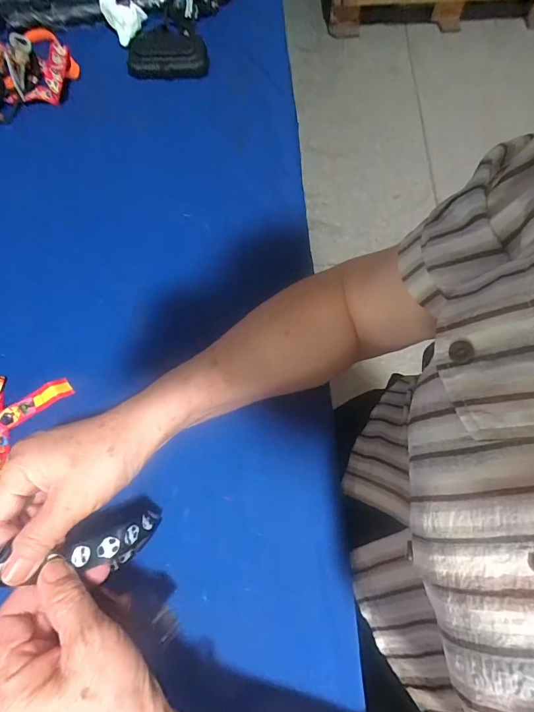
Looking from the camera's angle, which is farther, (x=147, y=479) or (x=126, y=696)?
(x=147, y=479)

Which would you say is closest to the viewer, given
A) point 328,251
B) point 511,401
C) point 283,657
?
point 511,401

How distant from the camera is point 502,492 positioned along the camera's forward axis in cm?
19.0

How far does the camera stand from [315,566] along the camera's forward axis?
0.339m

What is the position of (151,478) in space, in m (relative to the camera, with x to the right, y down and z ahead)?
(-0.110, 0.117, 0.358)

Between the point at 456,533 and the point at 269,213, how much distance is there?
38.1 centimetres

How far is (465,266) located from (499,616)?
7.33 inches

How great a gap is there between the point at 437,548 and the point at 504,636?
0.044 metres

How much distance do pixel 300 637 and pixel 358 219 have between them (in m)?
1.365

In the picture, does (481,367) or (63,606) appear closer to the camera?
(481,367)

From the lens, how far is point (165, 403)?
0.931 ft

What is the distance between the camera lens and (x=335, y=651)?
31.8 centimetres

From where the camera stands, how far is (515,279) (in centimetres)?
19.5

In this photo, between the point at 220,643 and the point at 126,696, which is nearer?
the point at 126,696

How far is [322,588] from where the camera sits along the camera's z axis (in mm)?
333

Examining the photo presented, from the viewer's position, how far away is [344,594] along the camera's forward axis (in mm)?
333

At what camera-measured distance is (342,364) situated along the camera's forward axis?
14.36 inches

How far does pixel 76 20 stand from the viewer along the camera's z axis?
0.551 meters

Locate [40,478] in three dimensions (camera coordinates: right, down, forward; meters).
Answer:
(-0.153, 0.082, 0.254)

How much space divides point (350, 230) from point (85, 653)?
55.05 inches

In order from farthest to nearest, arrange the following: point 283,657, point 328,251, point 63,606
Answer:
point 328,251 > point 283,657 > point 63,606

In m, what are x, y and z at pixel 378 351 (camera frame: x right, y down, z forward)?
(0.111, -0.004, 0.378)

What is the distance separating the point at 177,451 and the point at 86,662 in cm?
17.1
